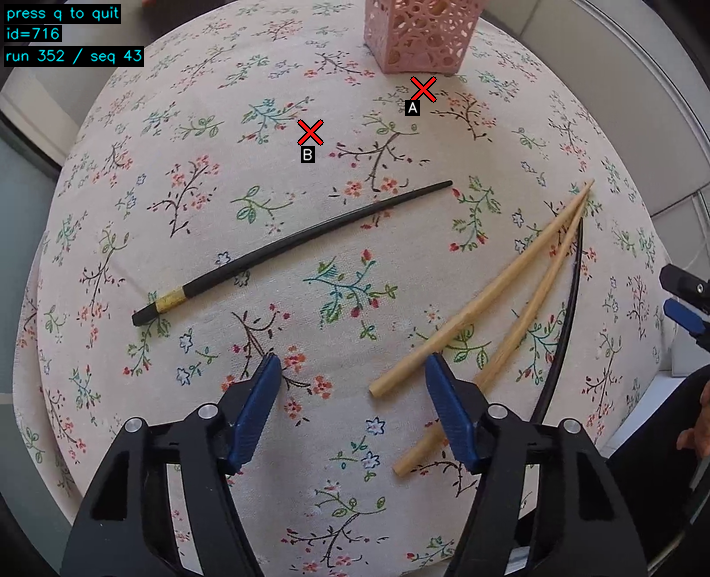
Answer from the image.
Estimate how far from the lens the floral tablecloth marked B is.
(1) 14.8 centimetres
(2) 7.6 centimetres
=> (1) 14.8 centimetres
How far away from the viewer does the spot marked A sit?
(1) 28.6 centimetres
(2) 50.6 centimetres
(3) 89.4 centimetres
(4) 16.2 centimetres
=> (4) 16.2 centimetres
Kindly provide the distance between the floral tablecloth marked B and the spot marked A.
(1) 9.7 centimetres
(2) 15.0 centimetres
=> (1) 9.7 centimetres
